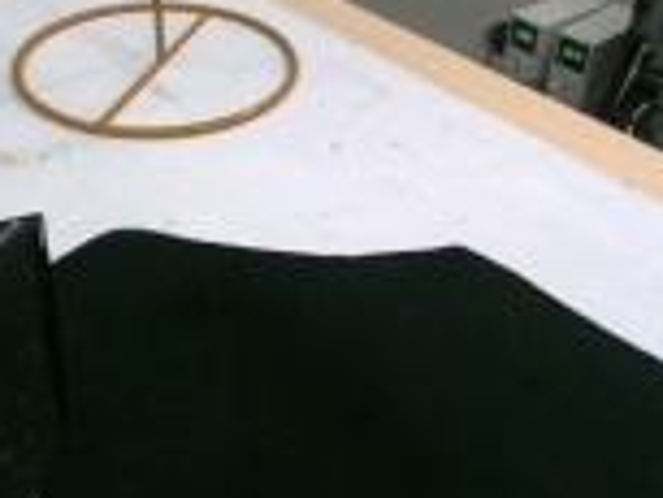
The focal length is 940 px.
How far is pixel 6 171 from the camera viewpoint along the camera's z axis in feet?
1.47

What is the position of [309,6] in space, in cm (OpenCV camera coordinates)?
(-1.5, -16.8, 64.4)

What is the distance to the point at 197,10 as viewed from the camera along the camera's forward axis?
1.958 feet

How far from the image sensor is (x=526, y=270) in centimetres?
41.2

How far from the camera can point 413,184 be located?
1.510 feet

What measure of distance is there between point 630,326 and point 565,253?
0.05 metres

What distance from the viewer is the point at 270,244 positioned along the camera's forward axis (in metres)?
0.42

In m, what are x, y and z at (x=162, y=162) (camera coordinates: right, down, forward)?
(-0.083, -0.043, 0.463)

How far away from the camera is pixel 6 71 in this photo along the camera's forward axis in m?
0.52

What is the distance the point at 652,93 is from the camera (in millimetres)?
1608

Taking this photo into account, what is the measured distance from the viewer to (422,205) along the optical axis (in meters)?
0.45

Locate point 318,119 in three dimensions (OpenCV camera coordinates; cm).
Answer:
(-0.7, -7.0, 50.4)

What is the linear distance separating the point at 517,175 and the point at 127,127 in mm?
199

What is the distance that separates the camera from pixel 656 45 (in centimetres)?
156.3
